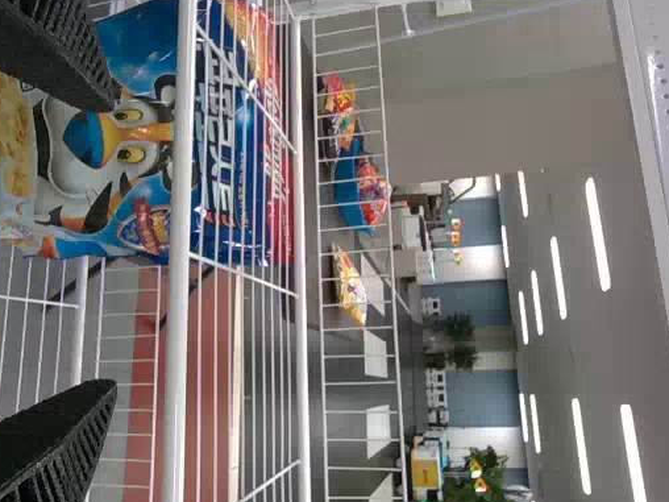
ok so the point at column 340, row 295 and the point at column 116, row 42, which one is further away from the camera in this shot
The point at column 340, row 295 is deeper.
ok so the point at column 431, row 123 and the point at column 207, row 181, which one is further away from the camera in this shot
The point at column 431, row 123 is deeper.
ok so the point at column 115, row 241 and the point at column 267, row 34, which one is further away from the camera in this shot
The point at column 267, row 34 is deeper.
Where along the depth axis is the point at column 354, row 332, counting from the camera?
Depth: 72.4 inches.
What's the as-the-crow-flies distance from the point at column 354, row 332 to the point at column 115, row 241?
About 56.1 inches apart.
